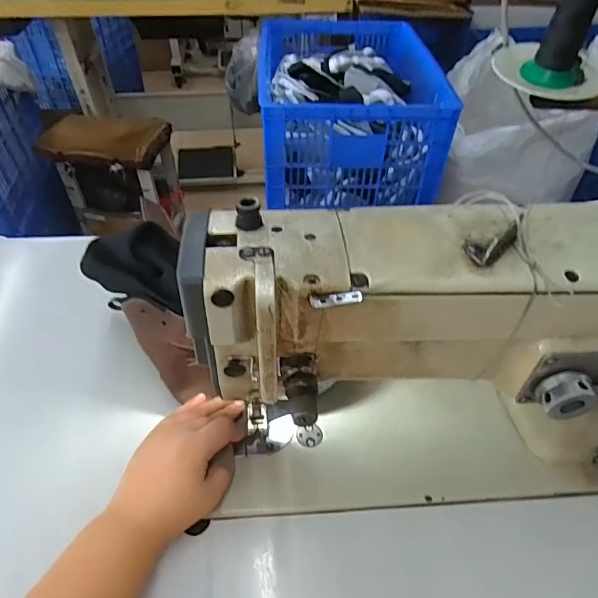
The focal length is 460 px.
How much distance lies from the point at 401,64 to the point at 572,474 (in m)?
1.26

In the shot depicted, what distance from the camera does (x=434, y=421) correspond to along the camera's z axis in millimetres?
463

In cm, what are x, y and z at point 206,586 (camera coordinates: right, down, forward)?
(-7.2, 22.4, 36.1)

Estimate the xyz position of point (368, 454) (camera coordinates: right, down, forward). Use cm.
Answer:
(6.5, 14.7, 43.7)

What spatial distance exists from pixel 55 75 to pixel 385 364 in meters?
2.21

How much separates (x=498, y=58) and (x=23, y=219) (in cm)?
125.2

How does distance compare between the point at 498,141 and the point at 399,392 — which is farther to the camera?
the point at 498,141

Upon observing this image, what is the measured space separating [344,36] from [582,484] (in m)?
1.37

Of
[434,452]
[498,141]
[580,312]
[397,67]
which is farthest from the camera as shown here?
[397,67]

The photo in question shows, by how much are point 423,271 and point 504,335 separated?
0.276ft

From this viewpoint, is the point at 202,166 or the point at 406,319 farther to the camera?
the point at 202,166

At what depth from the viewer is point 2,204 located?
120.1 cm

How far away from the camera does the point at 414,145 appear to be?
108.4 centimetres

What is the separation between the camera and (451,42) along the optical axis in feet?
5.90

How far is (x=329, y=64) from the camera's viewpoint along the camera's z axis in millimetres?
1226

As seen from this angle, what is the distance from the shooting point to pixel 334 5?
136.4cm

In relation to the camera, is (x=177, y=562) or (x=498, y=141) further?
(x=498, y=141)

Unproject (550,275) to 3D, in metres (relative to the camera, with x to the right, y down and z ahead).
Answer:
(0.155, -0.015, 0.286)

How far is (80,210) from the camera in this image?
145.9 cm

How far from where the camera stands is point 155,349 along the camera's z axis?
44.8 centimetres

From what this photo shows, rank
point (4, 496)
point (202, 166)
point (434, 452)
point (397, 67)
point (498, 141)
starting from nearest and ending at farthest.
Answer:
point (434, 452)
point (4, 496)
point (498, 141)
point (397, 67)
point (202, 166)

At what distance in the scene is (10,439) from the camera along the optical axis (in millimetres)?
884

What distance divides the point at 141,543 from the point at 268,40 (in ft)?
4.62
